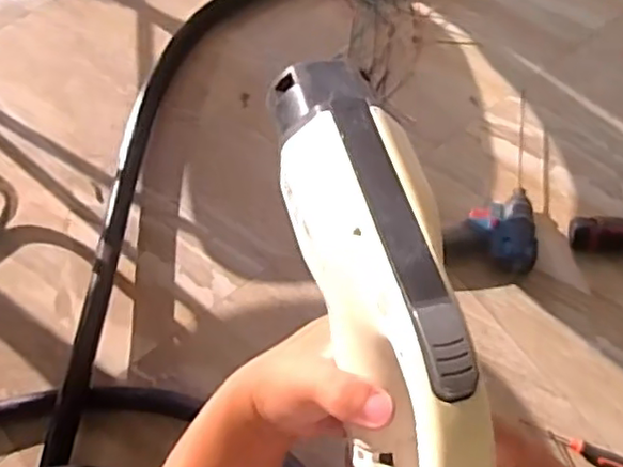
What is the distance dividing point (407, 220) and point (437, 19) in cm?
96.3

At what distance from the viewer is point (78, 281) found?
1097mm

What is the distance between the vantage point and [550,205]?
103.9 centimetres

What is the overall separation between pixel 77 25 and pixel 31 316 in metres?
0.496

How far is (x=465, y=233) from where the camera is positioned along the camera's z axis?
3.317 ft

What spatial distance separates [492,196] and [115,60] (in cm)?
64.4

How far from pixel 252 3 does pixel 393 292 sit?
3.339 feet

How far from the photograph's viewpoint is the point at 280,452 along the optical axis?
418 millimetres

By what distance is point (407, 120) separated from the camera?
118.5cm

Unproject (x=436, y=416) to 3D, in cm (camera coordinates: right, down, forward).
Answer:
(5.3, 7.6, 28.5)

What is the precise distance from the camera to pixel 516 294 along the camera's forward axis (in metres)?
0.989

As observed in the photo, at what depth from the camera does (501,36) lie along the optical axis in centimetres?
117.7

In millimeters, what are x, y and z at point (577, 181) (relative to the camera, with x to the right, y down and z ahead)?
(428, -84, 1068)

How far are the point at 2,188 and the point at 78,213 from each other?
118 mm

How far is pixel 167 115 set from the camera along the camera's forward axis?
1.162 meters

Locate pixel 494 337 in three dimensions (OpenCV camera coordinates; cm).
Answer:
(27.6, 15.6, 101.1)

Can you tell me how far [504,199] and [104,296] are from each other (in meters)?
0.593

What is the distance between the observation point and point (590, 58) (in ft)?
3.808
